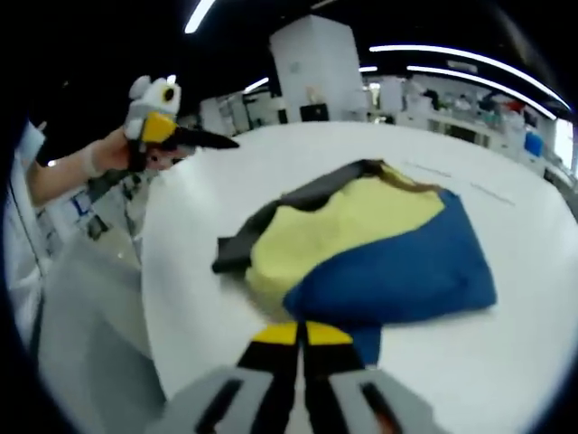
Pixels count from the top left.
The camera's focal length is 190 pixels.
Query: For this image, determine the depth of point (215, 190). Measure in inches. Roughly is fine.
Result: 18 inches
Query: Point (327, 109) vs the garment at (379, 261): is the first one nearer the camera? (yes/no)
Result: no
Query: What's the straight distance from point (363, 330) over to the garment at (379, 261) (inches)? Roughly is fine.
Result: 2 inches
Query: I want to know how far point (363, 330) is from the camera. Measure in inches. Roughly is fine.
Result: 5 inches
